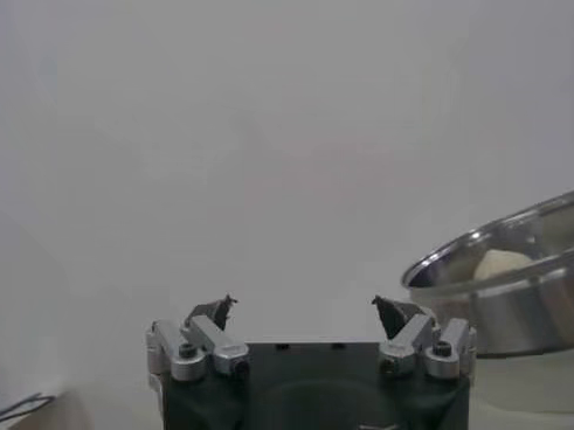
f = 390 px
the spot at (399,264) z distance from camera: 689 mm
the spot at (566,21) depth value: 624 mm
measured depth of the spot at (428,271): 518 mm
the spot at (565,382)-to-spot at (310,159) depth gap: 369 mm
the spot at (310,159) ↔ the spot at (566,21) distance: 470 mm
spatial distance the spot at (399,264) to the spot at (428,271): 172 mm
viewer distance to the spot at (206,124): 694 mm
